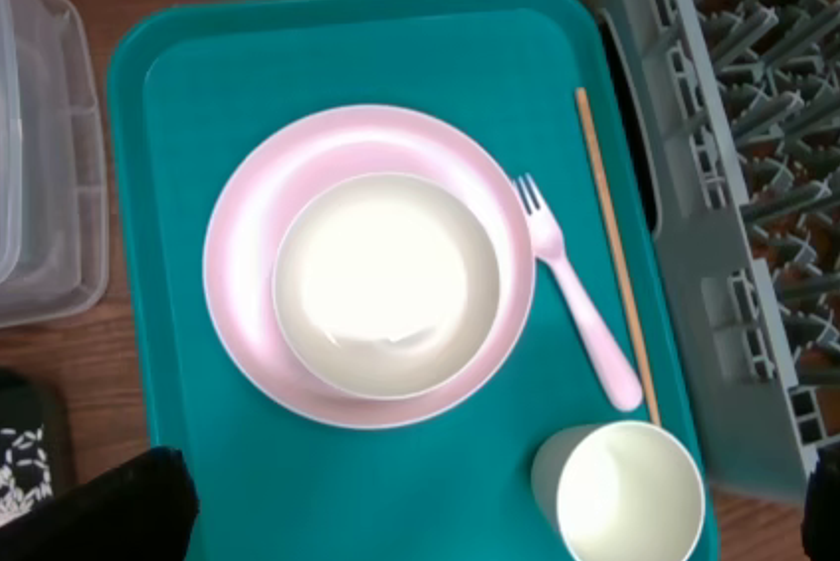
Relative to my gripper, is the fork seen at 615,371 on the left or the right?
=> right
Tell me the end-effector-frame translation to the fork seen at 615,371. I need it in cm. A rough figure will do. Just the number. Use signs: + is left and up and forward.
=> -7, -17, +26
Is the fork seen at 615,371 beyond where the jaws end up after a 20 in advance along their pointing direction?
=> nope
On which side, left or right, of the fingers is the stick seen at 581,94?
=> right
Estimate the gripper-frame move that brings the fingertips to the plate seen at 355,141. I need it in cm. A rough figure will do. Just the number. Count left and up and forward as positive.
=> +9, -4, +31
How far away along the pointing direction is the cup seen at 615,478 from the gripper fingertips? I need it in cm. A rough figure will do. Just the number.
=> 21
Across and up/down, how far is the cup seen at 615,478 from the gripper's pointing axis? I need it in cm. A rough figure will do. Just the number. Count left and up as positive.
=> -7, -21
